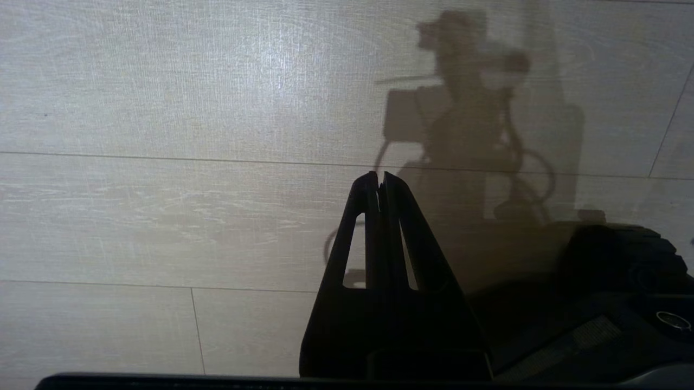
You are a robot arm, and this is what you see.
Could you estimate how far the point at (579, 112) is from the camera? Use centimetres. Format: JSON
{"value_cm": 42.0}

Could you estimate how far the point at (536, 370) is from the camera? Use centimetres. Format: JSON
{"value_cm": 29.9}

Could you estimate how far the point at (486, 63) is from the camera? Use centimetres. Format: JSON
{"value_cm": 39.9}

Could you estimate how far the point at (576, 119) is from the camera? Use centimetres. Format: JSON
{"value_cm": 42.3}

